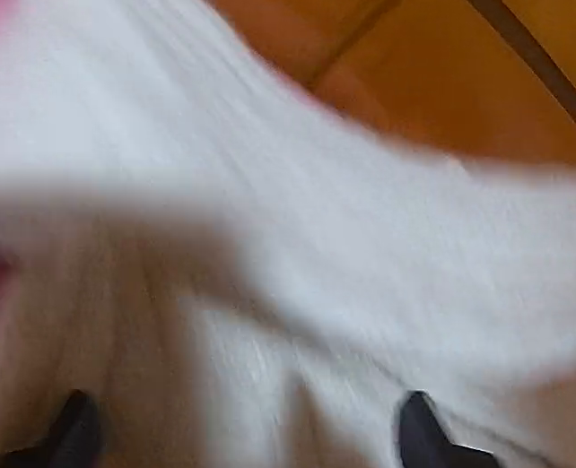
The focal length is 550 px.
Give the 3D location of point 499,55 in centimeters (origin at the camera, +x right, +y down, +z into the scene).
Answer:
(17.5, -14.8, 41.6)

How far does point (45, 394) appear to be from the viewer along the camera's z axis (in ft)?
0.366

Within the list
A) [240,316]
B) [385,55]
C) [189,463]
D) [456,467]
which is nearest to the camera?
[456,467]

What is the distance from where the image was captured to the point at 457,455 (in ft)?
0.295

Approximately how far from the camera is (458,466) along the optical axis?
87 mm

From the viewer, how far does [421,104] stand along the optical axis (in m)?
0.447

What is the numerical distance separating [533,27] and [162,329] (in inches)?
15.45

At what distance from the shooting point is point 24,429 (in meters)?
0.101

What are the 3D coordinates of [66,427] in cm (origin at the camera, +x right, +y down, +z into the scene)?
(-3.9, 3.5, 8.9)

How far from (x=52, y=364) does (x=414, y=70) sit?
1.259 feet

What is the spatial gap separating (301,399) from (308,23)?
0.312m

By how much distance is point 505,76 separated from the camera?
429 mm

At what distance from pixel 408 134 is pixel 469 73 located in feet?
0.247

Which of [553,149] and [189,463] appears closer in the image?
[189,463]

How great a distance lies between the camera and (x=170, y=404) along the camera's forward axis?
138mm

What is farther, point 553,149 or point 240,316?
point 553,149

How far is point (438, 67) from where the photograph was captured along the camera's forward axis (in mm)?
425

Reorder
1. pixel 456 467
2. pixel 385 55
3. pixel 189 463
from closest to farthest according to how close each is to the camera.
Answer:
pixel 456 467 → pixel 189 463 → pixel 385 55

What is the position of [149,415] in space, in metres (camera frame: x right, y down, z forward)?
(-0.035, 0.046, 0.132)

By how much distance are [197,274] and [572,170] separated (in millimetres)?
457

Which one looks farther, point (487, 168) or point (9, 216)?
point (487, 168)

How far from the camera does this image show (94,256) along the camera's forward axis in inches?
5.87

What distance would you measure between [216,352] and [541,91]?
40.5 cm
